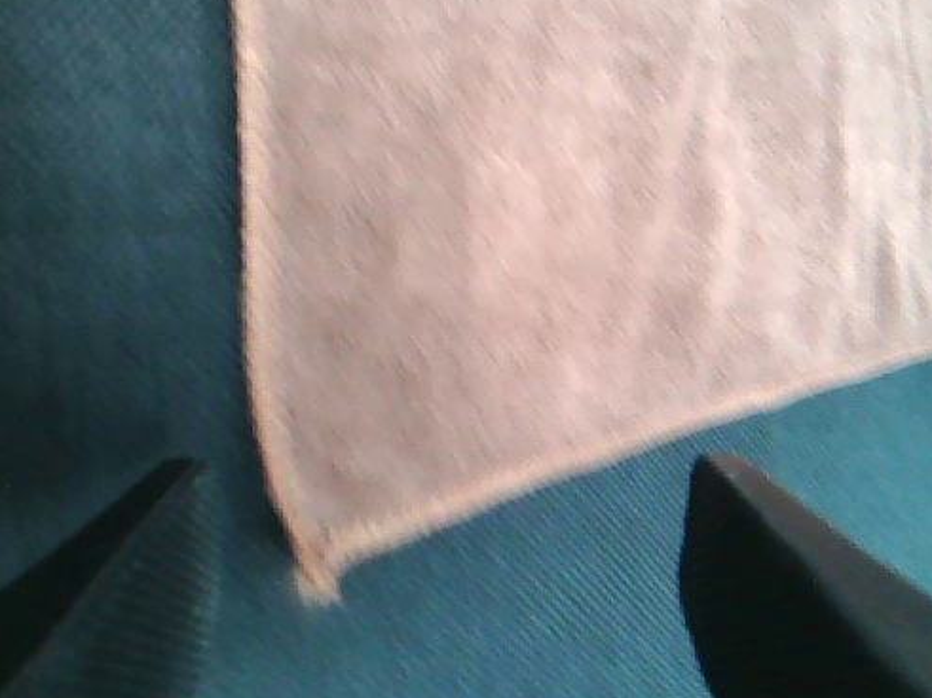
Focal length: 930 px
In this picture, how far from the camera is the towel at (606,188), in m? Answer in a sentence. The towel at (606,188) sits about 0.200 m away.
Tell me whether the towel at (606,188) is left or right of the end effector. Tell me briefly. My answer: right.
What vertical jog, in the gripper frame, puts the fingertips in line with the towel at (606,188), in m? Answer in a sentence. I'd say 0.020 m up.
